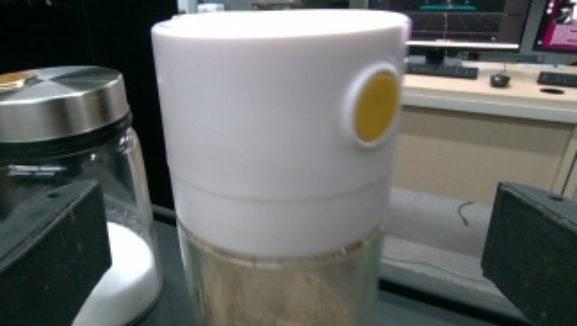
<question>Using depth, how far is pixel (526,102) from the metal lid seen at (48,130)? Answer in metres.</question>
<answer>1.45 m</answer>
<question>Depth to the metal lid seen at (48,130), please. Answer in metres.</question>
<answer>0.13 m</answer>
<question>Which one's further back, pixel (444,246) or pixel (430,98)?</question>
<answer>pixel (444,246)</answer>
<question>Compute the depth of pixel (123,40) in camera coordinates. Answer in metres.</question>
<answer>1.09 m</answer>
<question>Identify whichever of pixel (430,27) and pixel (526,102) lies farther from the camera.</question>
<answer>pixel (430,27)</answer>
